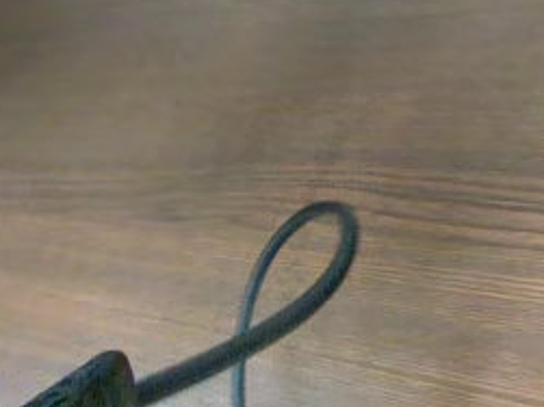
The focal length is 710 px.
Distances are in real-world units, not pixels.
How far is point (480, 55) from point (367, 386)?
18.8 cm

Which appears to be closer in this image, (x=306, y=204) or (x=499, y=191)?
(x=499, y=191)

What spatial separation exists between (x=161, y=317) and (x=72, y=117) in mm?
210

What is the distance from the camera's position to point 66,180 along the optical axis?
0.563 meters

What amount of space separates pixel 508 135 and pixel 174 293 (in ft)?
0.750

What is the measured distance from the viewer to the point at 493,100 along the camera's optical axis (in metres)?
0.365

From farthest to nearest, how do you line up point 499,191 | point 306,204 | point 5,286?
point 5,286, point 306,204, point 499,191

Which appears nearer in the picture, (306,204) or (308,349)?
(308,349)

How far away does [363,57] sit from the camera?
1.407 ft

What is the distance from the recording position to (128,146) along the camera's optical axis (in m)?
0.533

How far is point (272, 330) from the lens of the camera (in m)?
0.399

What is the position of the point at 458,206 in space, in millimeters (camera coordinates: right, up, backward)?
(97, -2, -359)

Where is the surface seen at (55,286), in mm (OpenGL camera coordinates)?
(-149, -57, -529)

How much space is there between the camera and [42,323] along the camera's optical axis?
1.718ft

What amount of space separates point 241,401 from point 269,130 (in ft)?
0.536

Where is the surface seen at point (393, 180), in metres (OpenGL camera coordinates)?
(0.068, 0.013, -0.388)

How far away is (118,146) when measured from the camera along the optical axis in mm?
541

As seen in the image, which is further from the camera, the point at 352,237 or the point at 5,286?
the point at 5,286

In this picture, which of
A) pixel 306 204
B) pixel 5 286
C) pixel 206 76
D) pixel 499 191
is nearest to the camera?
pixel 499 191

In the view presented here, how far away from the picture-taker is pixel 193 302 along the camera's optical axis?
1.465ft

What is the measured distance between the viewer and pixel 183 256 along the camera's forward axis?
1.525 feet

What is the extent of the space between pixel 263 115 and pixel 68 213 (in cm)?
17.9

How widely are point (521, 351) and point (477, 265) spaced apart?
47 millimetres
